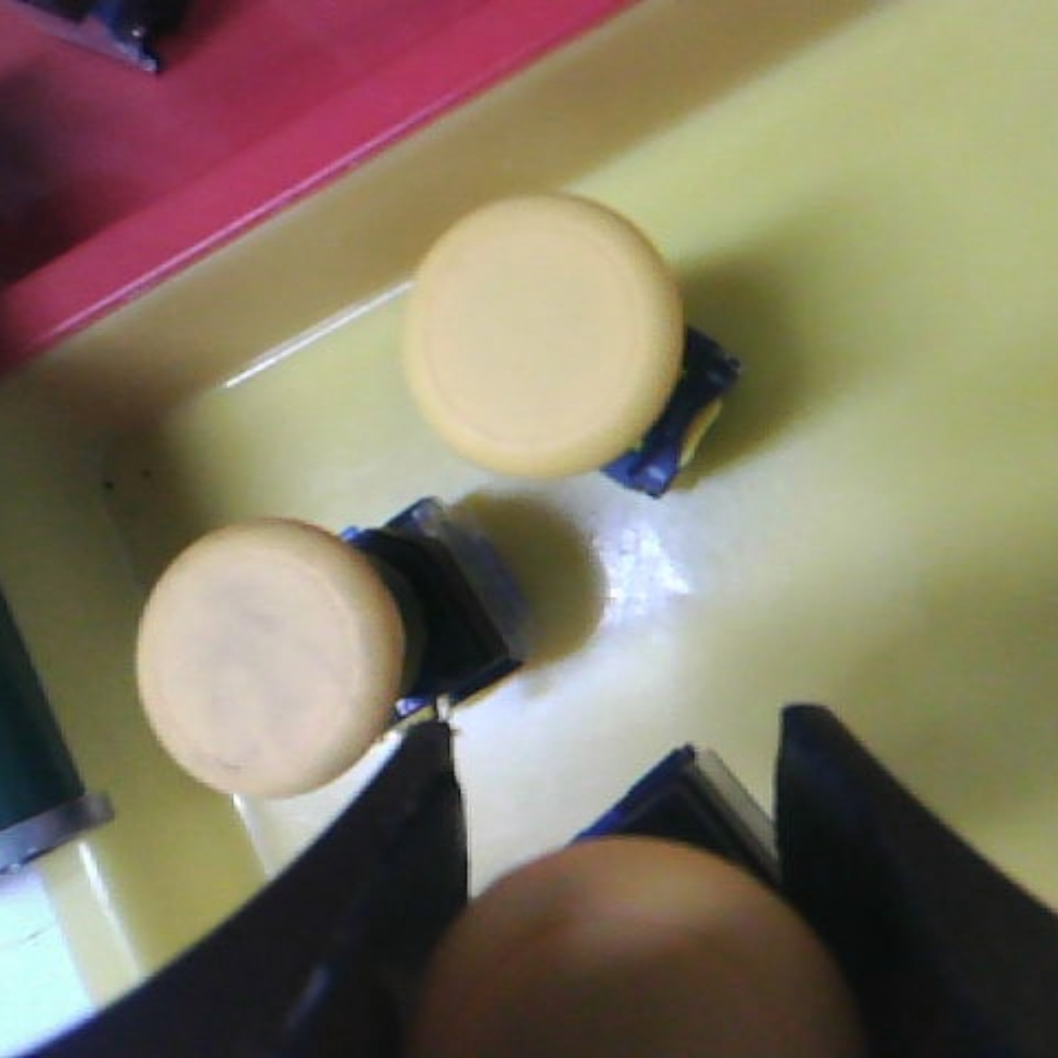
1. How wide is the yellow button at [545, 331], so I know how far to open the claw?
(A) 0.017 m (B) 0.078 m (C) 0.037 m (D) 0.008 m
C
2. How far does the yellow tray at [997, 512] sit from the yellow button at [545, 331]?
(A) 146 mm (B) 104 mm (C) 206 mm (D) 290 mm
B
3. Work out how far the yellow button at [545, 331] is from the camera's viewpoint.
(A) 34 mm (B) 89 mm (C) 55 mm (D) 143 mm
D
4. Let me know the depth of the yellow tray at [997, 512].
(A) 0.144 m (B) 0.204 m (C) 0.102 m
B
